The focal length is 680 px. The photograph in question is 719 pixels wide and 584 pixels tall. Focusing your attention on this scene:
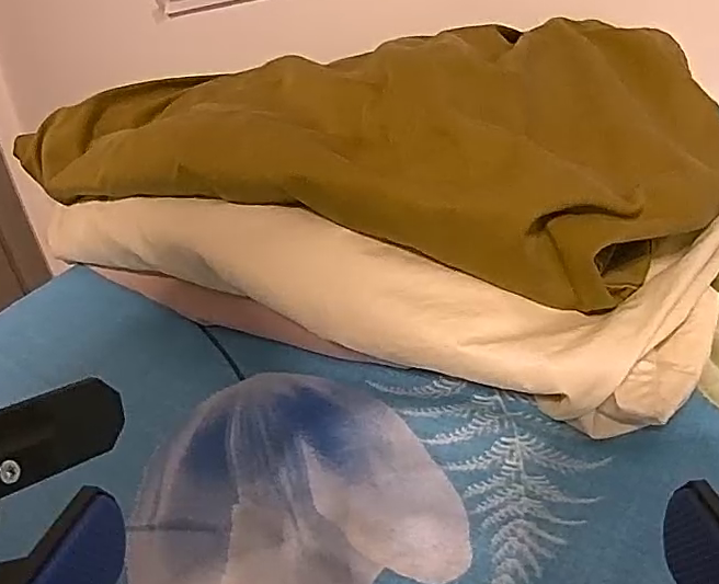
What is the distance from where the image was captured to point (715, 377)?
9.61 inches

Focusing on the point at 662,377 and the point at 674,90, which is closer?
the point at 662,377

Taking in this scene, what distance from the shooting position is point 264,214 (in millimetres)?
311

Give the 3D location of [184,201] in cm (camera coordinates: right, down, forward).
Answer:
(-9.3, -4.8, 34.8)

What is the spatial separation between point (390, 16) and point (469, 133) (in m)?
0.294

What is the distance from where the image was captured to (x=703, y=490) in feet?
0.315

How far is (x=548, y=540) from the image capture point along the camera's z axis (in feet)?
0.667

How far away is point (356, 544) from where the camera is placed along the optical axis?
0.220 metres

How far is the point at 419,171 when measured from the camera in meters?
0.267

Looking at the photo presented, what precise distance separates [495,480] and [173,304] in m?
0.225

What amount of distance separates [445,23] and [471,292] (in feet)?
1.034

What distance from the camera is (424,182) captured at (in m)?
0.262

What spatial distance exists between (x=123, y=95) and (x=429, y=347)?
37.1 centimetres

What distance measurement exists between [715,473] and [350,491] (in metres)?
0.132

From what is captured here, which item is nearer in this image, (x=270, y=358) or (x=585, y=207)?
(x=585, y=207)

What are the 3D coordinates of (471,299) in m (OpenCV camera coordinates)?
(0.042, 0.003, 0.249)

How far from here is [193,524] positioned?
241 mm

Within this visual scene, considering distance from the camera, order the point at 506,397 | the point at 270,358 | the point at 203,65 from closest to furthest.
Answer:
the point at 506,397
the point at 270,358
the point at 203,65

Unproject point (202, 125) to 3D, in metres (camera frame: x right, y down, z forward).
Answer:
(-0.083, -0.088, 0.344)

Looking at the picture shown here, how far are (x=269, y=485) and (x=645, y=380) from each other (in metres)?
0.146

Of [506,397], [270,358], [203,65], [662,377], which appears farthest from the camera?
[203,65]

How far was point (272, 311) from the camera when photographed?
12.79 inches

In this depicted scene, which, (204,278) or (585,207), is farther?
(204,278)
